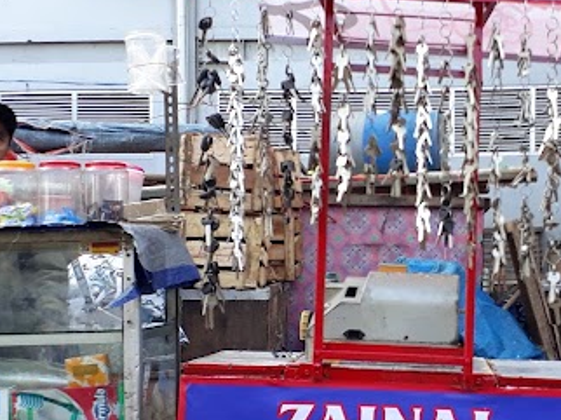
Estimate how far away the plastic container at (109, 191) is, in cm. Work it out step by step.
Endpoints: (106, 161), (106, 221)
Physical span ≈ 21.9 cm
Span in the image = 221 - 161 = 60 px
Focal length ≈ 1090 px
Depth = focal length · physical span / span in the image = 1090 · 21.9 / 60 = 397.9 cm
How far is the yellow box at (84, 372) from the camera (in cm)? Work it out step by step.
Endpoints: (65, 370), (110, 370)
Physical span ≈ 15.2 cm
Span in the image = 110 - 65 = 45 px
Depth = focal length · physical span / span in the image = 1090 · 15.2 / 45 = 368.2 cm
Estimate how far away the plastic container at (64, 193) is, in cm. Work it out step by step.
Endpoints: (61, 160), (61, 224)
Physical span ≈ 22.4 cm
Span in the image = 224 - 160 = 64 px
Depth = focal length · physical span / span in the image = 1090 · 22.4 / 64 = 381.5 cm
